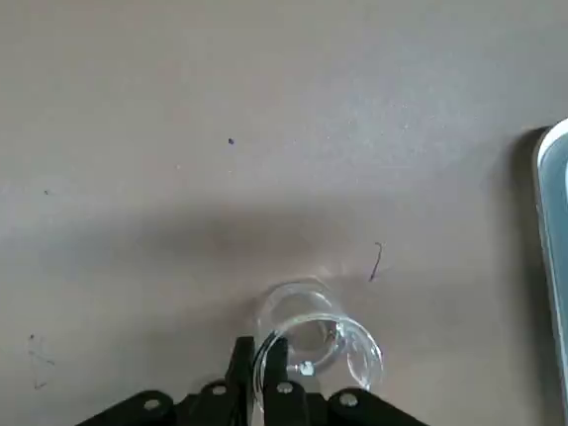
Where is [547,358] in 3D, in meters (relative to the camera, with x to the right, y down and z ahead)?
(0.138, 0.076, 0.197)

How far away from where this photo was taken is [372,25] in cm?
19.0

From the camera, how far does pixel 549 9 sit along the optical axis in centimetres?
18.5

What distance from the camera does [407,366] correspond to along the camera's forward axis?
20.2cm

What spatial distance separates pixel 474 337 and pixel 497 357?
16 mm

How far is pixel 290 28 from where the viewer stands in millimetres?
192

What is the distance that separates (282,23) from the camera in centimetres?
19.2

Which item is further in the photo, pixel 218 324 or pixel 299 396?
pixel 218 324

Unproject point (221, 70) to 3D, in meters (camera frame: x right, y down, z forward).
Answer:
(-0.032, -0.072, 0.195)

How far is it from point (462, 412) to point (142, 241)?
195 millimetres

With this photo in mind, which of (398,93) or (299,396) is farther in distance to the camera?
(398,93)

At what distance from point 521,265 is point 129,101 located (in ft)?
0.719

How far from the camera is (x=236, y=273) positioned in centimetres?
20.2

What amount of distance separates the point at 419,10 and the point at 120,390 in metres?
0.254

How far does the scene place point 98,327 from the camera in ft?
0.681

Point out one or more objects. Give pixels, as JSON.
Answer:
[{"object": "clear measuring cup", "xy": [317, 338]}]

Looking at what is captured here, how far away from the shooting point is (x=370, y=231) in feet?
0.647
